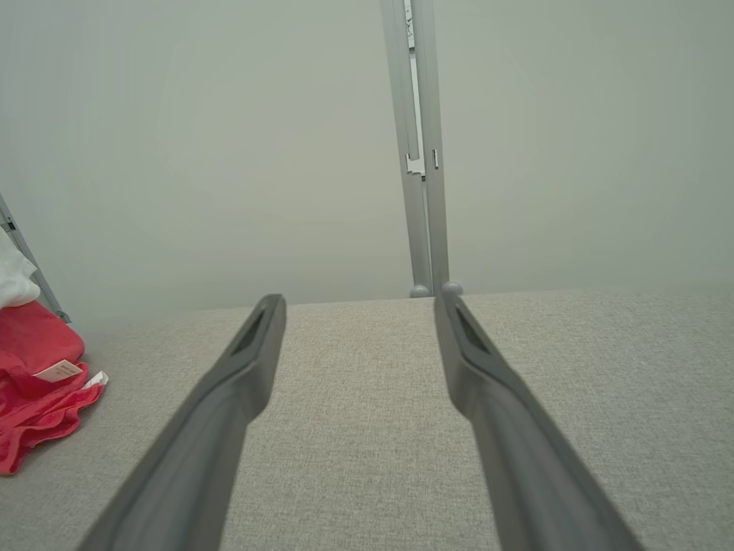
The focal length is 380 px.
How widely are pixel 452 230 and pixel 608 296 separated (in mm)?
344

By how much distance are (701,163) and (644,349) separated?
0.485 metres

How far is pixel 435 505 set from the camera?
0.228 m

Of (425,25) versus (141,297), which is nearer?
(425,25)

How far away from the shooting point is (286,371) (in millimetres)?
363

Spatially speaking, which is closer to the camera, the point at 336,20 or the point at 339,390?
the point at 339,390

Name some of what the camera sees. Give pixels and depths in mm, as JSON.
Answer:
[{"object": "paper tag", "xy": [57, 372], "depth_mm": 349}]

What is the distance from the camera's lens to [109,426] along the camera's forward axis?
323 mm

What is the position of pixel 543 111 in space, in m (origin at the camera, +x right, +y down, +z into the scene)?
(0.288, -0.269, 0.627)

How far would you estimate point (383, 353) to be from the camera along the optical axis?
0.370 meters

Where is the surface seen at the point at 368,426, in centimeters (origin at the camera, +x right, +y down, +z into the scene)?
(0.1, 11.5, 28.7)

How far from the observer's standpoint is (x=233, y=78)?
669 millimetres

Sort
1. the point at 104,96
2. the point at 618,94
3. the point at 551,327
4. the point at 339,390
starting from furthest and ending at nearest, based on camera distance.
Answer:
the point at 104,96 → the point at 618,94 → the point at 551,327 → the point at 339,390

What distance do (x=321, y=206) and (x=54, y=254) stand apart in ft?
2.380

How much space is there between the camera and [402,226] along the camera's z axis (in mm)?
740

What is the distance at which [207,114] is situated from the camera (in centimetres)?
70.2

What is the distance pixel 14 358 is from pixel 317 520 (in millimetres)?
328

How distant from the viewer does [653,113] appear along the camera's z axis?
603mm
